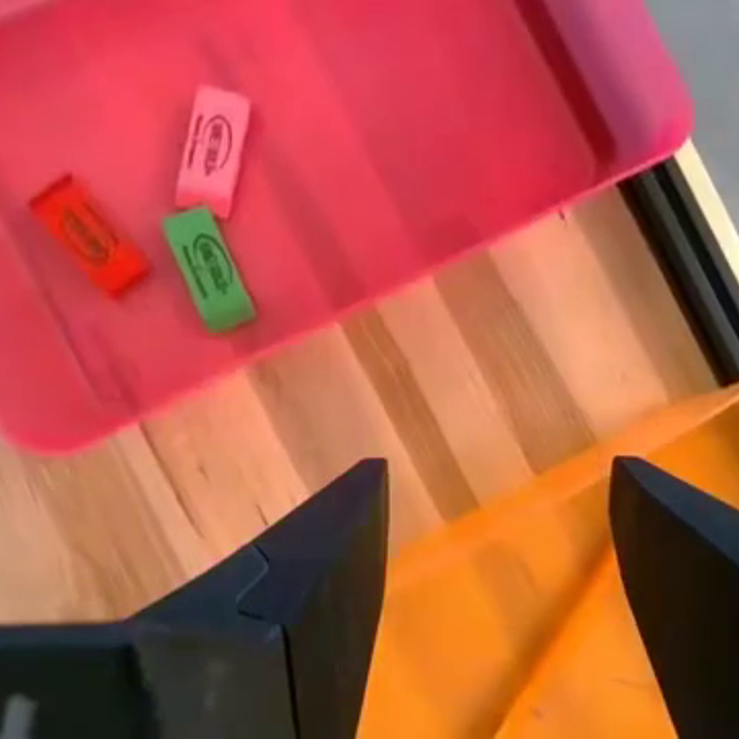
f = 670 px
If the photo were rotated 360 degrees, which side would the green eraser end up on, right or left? left
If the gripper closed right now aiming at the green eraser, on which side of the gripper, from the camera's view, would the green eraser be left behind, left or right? left
